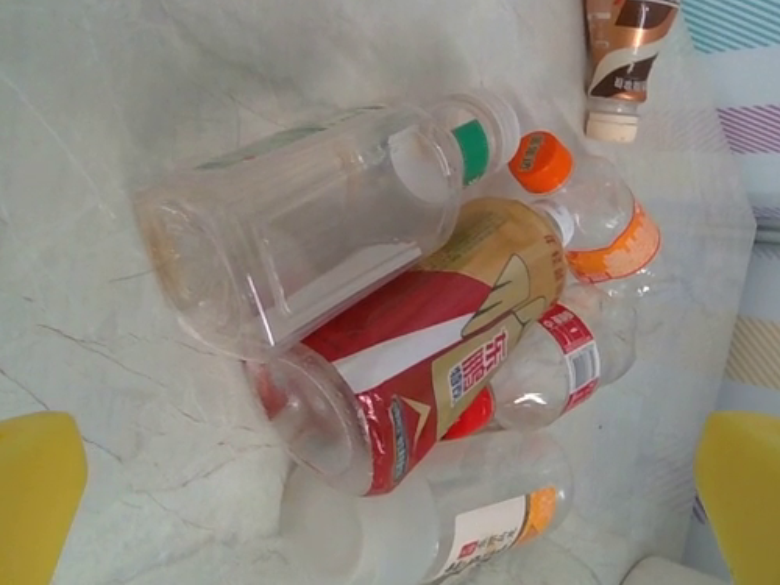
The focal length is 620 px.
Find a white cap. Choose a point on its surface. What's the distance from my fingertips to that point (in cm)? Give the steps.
Where the fingertips would meet: pixel (389, 444), depth ≈ 9.3 cm
White cap: pixel (616, 128), depth ≈ 40.5 cm
Ahead = object depth − fingertip depth = 40.5 − 9.3 = 31.2 cm
Right of the fingertips ≈ 15.3 cm
Down from the fingertips ≈ -9.1 cm
Straight-line distance = √(ahead² + right² + down²) = √(31.2² + 15.3² + (-9.1)²) = 35.9 cm
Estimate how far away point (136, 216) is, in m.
0.200
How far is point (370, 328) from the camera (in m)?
0.203
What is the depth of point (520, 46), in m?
0.360
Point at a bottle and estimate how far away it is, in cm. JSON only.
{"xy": [265, 237], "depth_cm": 17.0}
